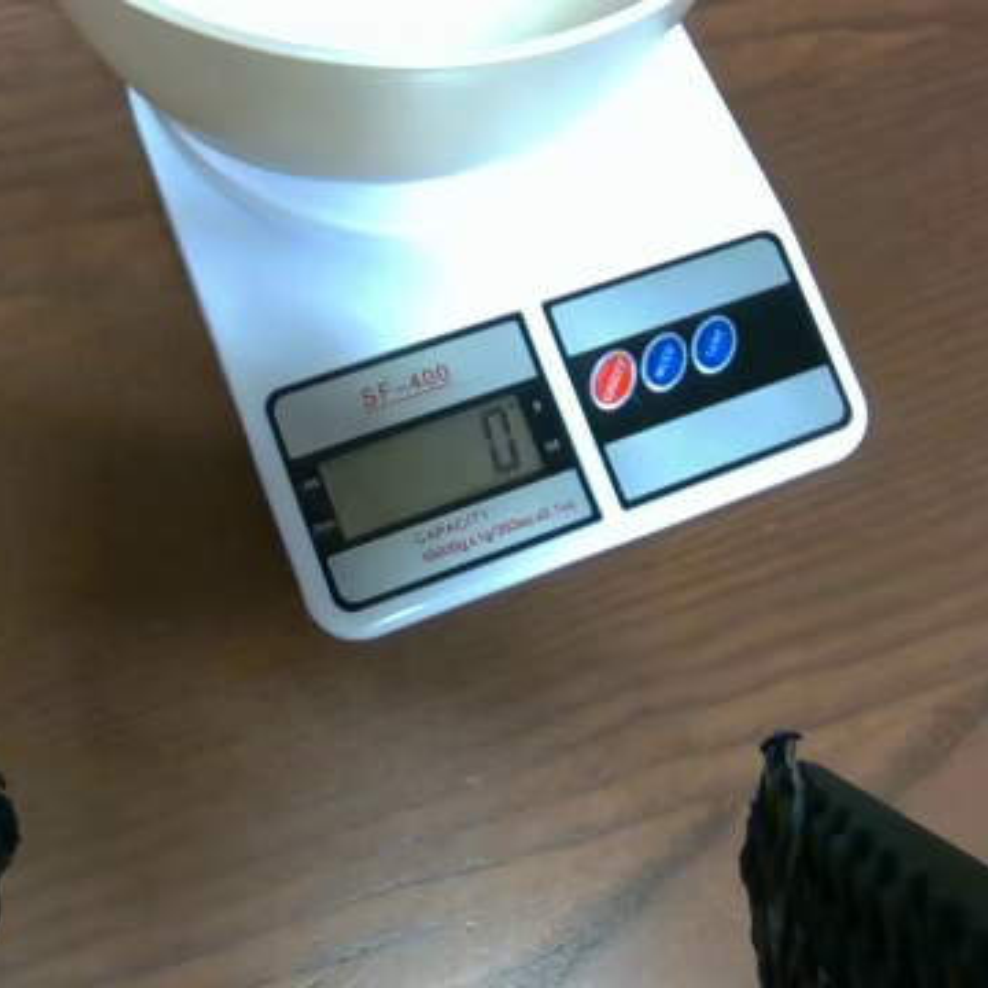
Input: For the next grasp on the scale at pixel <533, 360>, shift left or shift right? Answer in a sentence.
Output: To center on the scale at pixel <533, 360>, the arm must translate right.
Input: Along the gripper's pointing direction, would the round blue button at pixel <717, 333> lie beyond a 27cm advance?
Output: No
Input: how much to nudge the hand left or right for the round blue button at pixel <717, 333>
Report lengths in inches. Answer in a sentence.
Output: With respect to the gripper tips, the lateral displacement of the round blue button at pixel <717, 333> is 3.3in to the right.
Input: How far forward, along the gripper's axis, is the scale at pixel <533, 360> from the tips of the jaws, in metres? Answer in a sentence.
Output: Looking down the gripper's axis, the fingertips are behind the scale at pixel <533, 360> by 0.143m.
